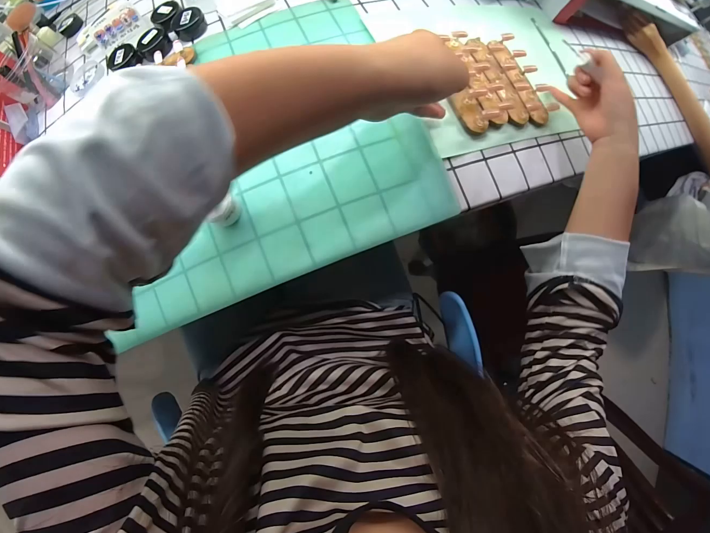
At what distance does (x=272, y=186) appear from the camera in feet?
0.965

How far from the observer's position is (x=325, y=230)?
298 mm

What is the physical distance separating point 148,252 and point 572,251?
346mm

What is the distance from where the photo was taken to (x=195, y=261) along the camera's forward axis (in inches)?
11.30

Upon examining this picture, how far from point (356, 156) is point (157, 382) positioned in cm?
112.0

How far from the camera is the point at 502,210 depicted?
828 mm

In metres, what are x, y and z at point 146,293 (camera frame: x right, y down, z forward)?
(-0.204, 0.022, 0.281)

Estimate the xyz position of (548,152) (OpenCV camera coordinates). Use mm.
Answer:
(218, -134, 318)

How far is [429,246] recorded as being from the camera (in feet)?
2.900

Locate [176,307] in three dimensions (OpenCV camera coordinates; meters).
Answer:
(-0.169, 0.036, 0.283)

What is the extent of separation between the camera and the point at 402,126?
12.00 inches

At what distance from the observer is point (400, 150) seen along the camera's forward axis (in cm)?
30.3

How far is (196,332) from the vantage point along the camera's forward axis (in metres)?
0.497

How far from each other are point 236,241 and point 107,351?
0.163 meters

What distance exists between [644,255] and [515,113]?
652 mm

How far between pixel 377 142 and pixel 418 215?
80 mm

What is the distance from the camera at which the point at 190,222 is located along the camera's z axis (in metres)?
0.139
